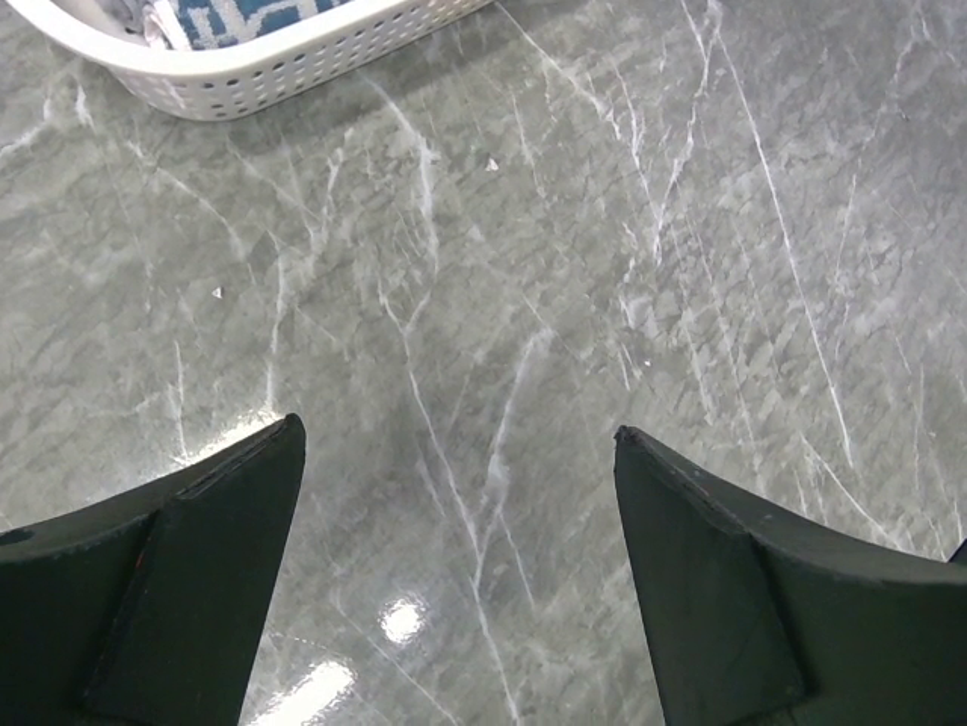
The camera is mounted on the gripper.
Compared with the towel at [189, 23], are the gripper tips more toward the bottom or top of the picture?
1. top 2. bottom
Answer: 2
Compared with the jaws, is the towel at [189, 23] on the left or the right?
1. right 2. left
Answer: 2
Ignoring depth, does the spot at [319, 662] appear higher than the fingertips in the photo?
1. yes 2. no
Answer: 2
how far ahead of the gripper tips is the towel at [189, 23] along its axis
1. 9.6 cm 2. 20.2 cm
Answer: 2
